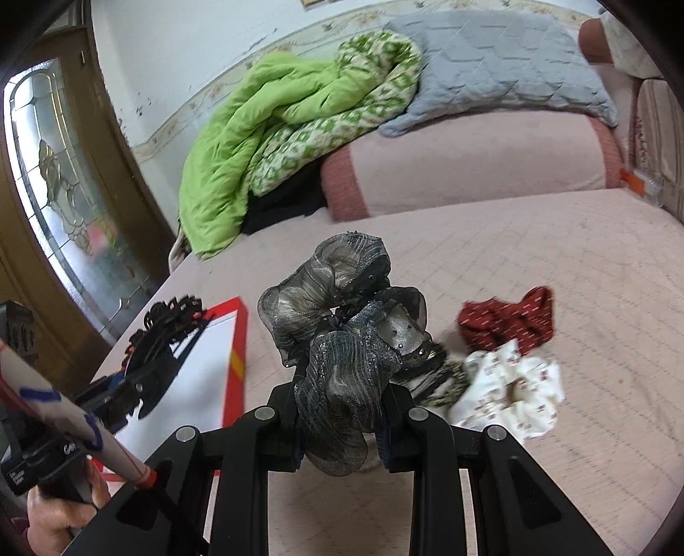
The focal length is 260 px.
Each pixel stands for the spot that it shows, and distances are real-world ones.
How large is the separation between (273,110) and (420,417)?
726mm

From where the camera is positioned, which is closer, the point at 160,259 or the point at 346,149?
the point at 346,149

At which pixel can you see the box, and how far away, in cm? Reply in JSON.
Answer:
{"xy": [237, 342], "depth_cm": 30.8}

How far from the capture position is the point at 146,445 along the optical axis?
22.4cm

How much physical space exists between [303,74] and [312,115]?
151 mm

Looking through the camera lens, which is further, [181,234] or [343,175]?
[181,234]

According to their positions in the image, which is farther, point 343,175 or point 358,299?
point 343,175

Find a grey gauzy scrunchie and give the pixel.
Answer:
(338, 325)

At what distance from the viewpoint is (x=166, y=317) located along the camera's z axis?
0.169 metres

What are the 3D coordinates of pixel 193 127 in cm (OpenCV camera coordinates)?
(-58.6, -68.7, 78.7)

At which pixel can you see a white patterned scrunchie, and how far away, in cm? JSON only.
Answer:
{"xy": [513, 389], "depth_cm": 15.3}

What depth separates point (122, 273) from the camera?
0.821 metres

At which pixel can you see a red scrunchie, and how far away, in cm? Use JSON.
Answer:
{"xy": [509, 321], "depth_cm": 16.9}

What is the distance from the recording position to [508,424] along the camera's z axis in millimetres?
132

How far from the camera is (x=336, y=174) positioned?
0.563 metres

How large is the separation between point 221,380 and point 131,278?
95.5cm

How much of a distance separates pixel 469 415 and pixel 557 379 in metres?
0.080

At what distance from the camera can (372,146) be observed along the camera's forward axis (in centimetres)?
51.0

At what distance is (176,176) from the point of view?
3.149ft

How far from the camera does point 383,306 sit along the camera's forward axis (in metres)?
0.103

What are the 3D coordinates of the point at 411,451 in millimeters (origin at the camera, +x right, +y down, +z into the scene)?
(22, 46, 66)
